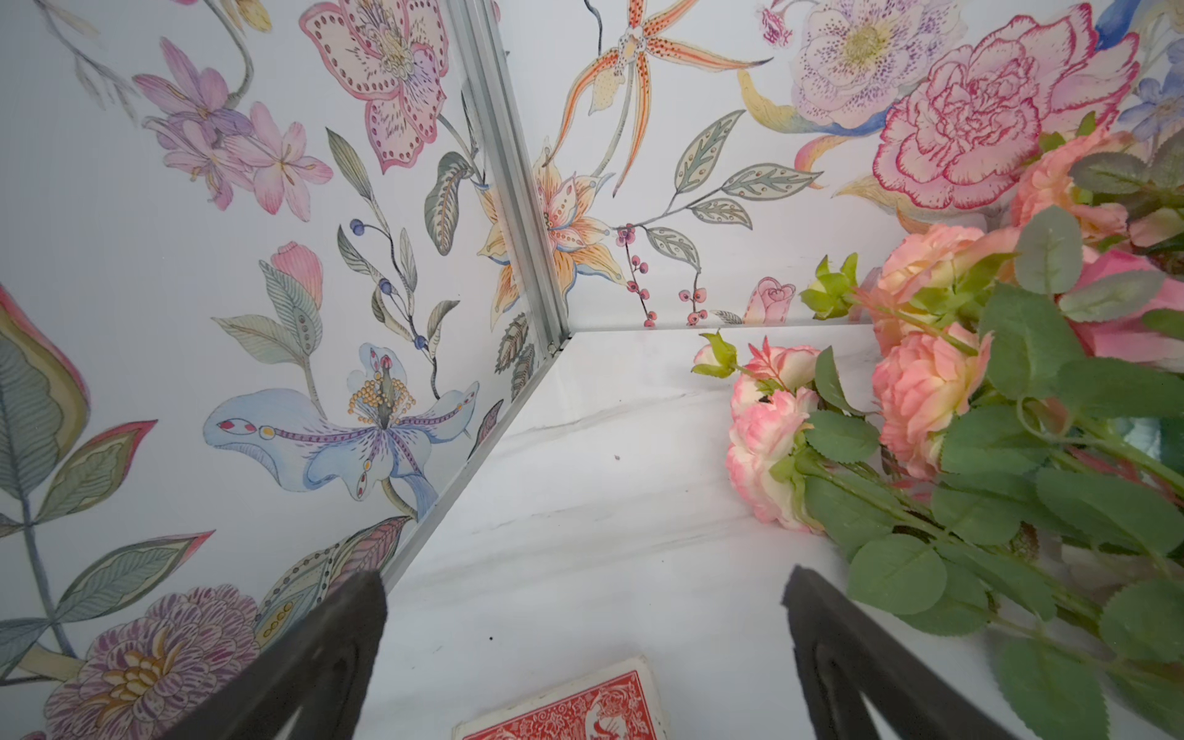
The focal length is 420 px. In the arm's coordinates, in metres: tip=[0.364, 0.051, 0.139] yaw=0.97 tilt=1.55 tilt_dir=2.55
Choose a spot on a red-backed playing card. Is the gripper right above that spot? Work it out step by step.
Red-backed playing card: pixel (564, 705)
Going straight down, the gripper lands: below the picture
Offset right in the picture ≈ -0.032 m
Offset up in the picture ≈ 0.033 m
Picture right, in the arm's axes = (cos(yaw), sin(yaw)) = (cos(0.97), sin(0.97)) = (0.565, 0.825)
Picture up, in the arm's axes = (-sin(yaw), cos(yaw)) = (-0.825, 0.565)
Move = offset right × picture right + offset up × picture up = -0.032 × (0.565, 0.825) + 0.033 × (-0.825, 0.565) = (-0.045, -0.008) m
Target = tip + move = (0.364, 0.051) + (-0.045, -0.008) = (0.319, 0.043) m
Distance to move = √((-0.045)² + (-0.008)²) = 0.046 m
Lined up (within 0.02 m)? 0.046 ≥ 0.02, so no
